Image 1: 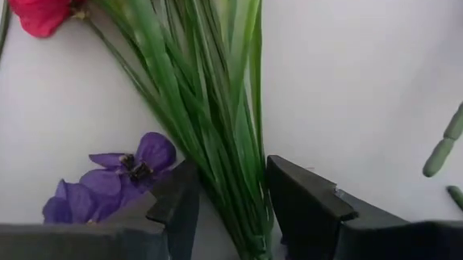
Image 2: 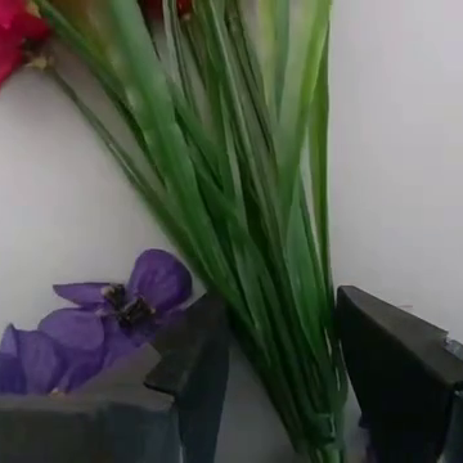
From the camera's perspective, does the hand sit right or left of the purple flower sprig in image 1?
right
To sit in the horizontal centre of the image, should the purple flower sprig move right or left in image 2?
right
